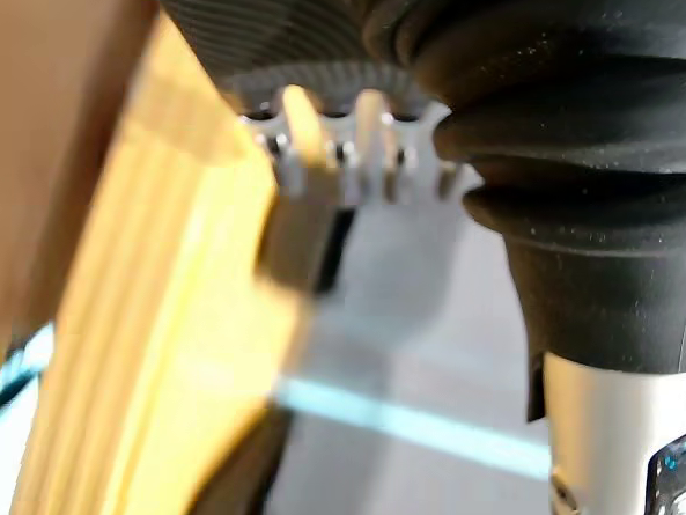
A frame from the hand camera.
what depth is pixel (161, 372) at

About 0.187 m.

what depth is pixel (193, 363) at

About 0.229 m.

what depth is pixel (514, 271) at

About 0.066 m.

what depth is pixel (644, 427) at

About 0.056 m.

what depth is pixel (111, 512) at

About 0.174 m.

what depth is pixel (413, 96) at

About 0.092 m.

